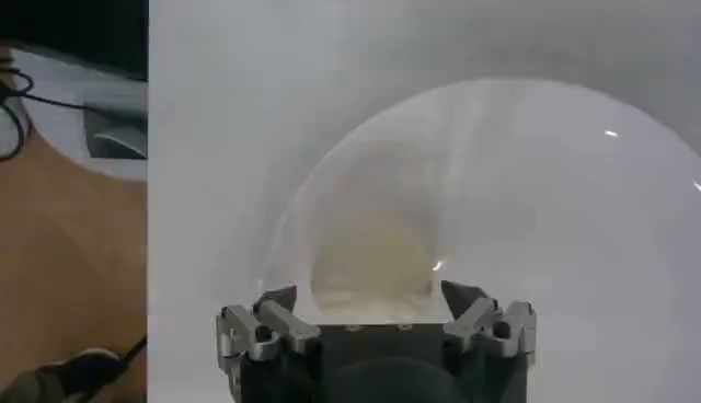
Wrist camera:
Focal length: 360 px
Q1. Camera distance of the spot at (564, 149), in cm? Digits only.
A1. 22.4

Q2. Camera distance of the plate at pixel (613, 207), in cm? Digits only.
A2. 22.9

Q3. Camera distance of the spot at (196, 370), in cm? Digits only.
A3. 26.2

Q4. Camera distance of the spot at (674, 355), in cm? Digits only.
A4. 23.4

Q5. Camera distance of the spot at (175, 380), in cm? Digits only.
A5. 26.4

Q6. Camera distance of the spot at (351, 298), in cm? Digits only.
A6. 24.4

